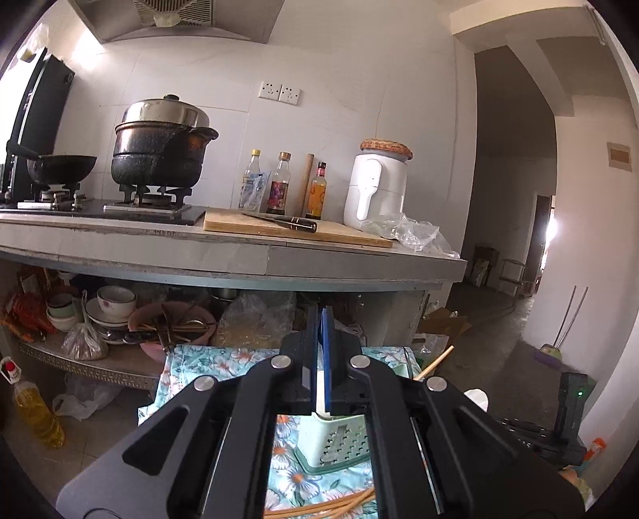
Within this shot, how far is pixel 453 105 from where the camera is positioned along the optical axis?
123.4 centimetres

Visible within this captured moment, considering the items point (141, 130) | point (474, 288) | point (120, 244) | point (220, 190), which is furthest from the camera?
point (474, 288)

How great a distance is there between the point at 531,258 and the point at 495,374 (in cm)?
359.8

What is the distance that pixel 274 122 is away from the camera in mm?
903

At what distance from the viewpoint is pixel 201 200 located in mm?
878

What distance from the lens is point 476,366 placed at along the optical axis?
1457mm

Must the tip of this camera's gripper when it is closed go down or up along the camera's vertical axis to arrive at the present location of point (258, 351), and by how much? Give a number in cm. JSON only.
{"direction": "down", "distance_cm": 20.4}

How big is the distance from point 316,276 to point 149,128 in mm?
510

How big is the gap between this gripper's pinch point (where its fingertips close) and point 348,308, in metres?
0.776

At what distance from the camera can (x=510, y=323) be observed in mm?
2338

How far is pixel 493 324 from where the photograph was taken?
2288mm

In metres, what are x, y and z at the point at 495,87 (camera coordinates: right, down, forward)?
(2.438, -2.317, 2.137)

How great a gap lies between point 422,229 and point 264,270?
46.5 cm

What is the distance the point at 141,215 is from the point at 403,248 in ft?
2.134

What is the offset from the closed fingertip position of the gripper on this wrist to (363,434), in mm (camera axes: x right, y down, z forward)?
(57, 202, 124)

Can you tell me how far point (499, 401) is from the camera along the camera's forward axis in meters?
1.035

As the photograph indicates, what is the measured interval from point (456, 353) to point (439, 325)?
0.926 metres

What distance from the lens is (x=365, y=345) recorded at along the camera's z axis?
768mm

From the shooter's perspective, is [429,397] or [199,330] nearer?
[429,397]

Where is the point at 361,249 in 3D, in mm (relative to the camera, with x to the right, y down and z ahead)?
(89, -11, 522)

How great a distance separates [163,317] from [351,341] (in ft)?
2.507

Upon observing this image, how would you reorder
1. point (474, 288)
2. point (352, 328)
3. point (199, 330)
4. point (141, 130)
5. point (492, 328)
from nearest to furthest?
1. point (141, 130)
2. point (199, 330)
3. point (352, 328)
4. point (492, 328)
5. point (474, 288)

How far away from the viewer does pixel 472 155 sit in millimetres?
1387

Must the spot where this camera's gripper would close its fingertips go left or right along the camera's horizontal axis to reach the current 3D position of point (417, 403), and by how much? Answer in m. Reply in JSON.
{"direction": "right", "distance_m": 0.031}

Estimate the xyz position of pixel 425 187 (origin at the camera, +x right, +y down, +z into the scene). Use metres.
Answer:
(0.600, -0.379, 1.271)

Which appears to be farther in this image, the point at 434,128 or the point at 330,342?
the point at 434,128

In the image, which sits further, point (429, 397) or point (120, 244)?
point (120, 244)
